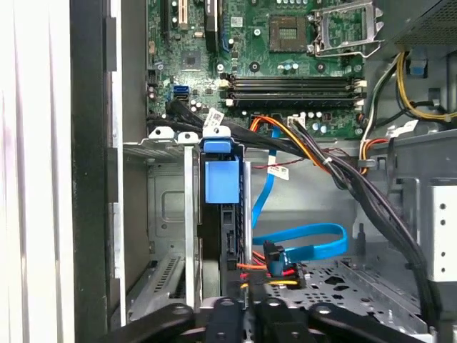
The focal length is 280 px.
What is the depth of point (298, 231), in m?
0.212
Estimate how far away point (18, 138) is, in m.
0.328
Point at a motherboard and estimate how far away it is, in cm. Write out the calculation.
Position in the image: (240, 57)
Edges: (148, 69), (363, 69)
Apparent span = 363 - 148 = 215 px
Actual span ≈ 24.1 cm
Distance from the camera = focal length · actual span / apparent span = 280 · 24.1 / 215 = 31.4 cm
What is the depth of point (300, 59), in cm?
31.9
